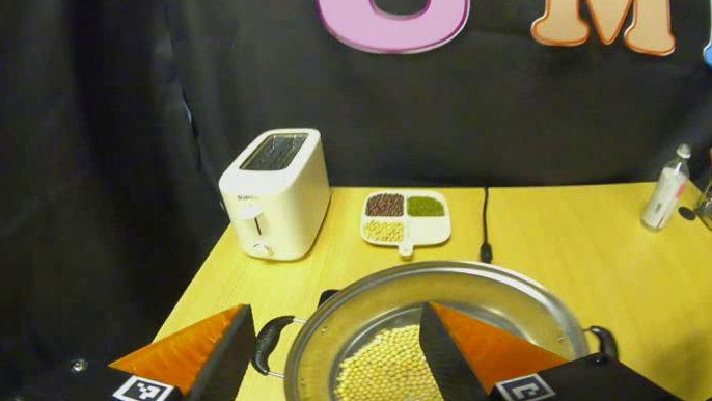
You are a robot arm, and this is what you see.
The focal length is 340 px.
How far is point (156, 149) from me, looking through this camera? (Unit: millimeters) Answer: 585 millimeters
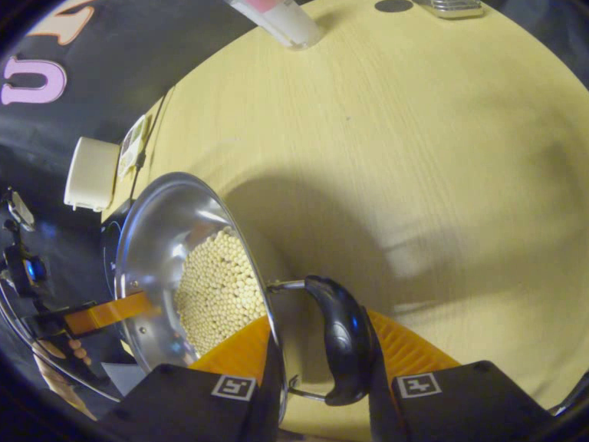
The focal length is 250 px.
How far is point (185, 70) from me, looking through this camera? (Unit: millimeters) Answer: 431 millimeters
